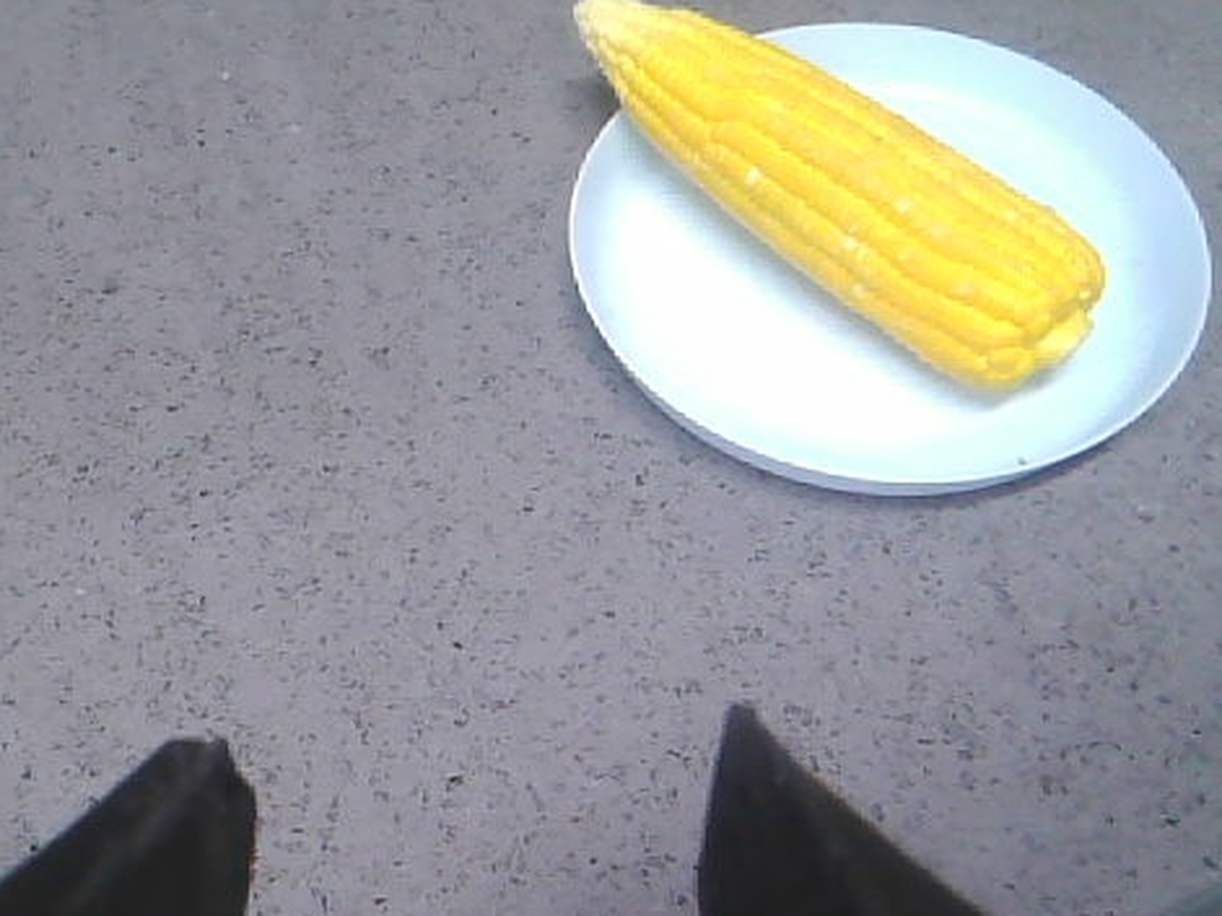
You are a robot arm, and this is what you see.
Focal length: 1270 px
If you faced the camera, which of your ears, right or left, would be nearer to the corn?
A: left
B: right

A

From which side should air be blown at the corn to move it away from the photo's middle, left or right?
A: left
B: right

A

